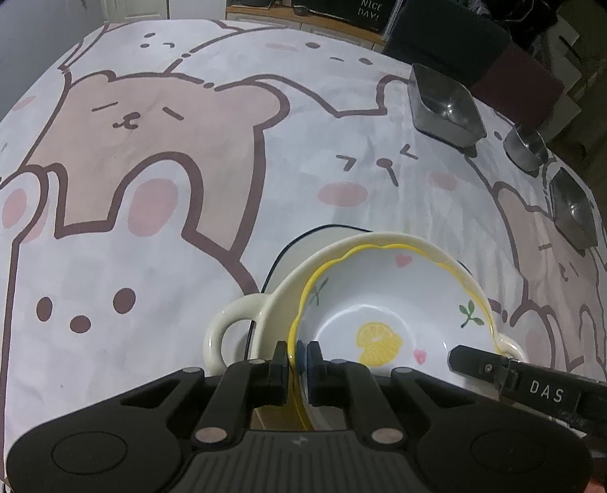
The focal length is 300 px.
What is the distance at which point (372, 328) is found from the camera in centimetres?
18.8

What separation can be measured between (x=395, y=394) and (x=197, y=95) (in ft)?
1.15

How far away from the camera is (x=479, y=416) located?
57 mm

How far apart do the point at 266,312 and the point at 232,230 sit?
106mm

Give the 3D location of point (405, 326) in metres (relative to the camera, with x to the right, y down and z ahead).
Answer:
(0.071, 0.054, 0.194)

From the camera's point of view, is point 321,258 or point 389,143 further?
point 389,143

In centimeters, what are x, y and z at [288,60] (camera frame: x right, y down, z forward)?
(-2.0, -26.5, 36.5)

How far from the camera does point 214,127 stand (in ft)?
0.93

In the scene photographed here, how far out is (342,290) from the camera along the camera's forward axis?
0.18m

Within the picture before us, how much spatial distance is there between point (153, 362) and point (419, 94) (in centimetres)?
39.6

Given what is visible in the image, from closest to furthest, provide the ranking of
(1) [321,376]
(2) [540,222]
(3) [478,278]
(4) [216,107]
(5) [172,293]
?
(1) [321,376], (5) [172,293], (3) [478,278], (4) [216,107], (2) [540,222]

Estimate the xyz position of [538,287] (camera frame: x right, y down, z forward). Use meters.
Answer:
(0.298, 0.042, 0.291)

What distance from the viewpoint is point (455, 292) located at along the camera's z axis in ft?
0.62

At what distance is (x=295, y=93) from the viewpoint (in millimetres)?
332

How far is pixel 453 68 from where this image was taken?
0.88 m

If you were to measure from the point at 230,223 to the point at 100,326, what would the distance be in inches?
5.35

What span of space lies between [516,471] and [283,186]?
25.9cm

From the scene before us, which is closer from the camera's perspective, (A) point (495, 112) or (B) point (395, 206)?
(B) point (395, 206)

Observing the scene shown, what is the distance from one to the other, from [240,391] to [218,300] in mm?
143

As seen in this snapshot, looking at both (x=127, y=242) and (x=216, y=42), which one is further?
(x=216, y=42)

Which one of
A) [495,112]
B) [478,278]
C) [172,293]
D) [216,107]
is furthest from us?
[495,112]

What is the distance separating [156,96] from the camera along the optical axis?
294 mm

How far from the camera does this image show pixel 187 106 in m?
0.29
